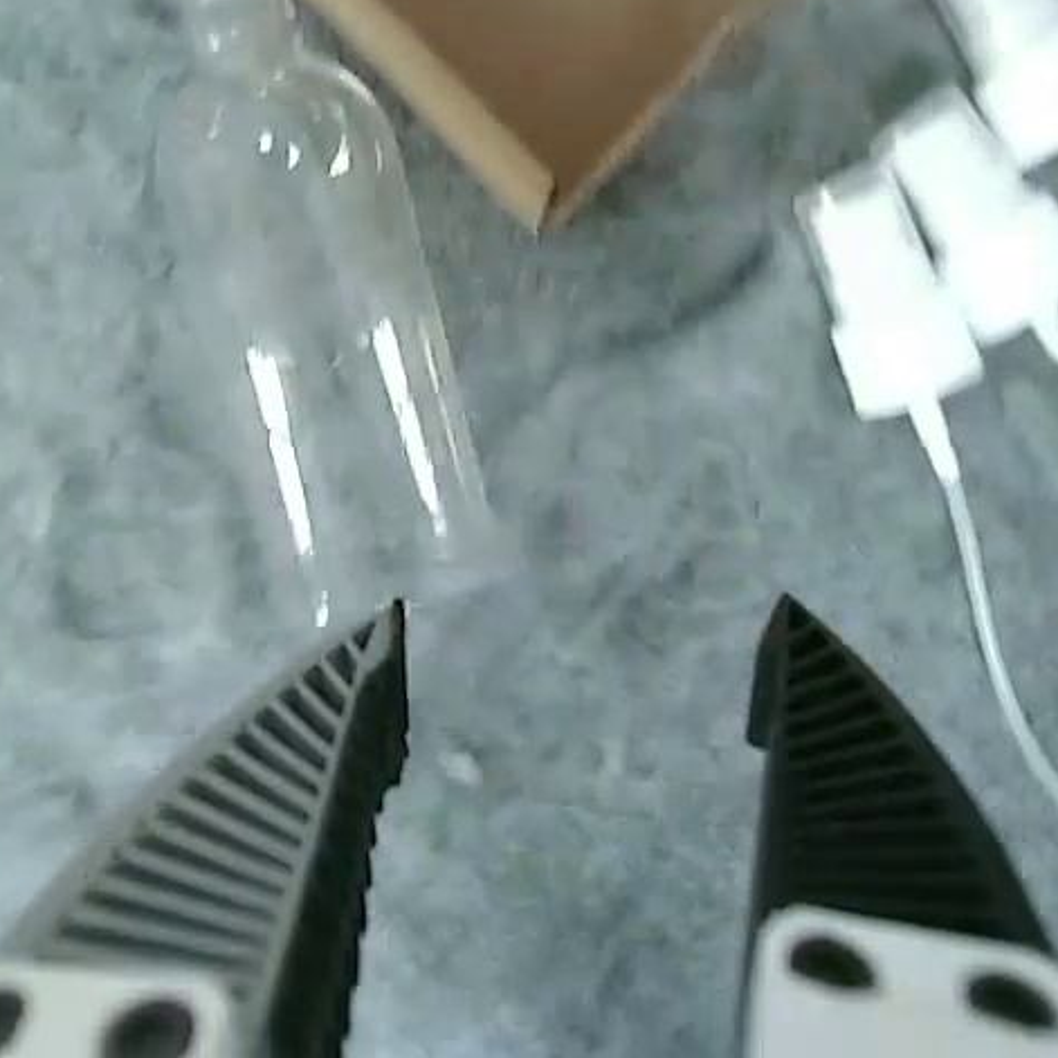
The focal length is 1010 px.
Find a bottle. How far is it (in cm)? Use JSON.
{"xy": [302, 272], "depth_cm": 20.0}
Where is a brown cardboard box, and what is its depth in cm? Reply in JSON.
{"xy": [542, 79], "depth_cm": 19.0}
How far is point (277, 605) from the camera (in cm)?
21.3
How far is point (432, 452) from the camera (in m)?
0.204
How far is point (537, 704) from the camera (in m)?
0.212
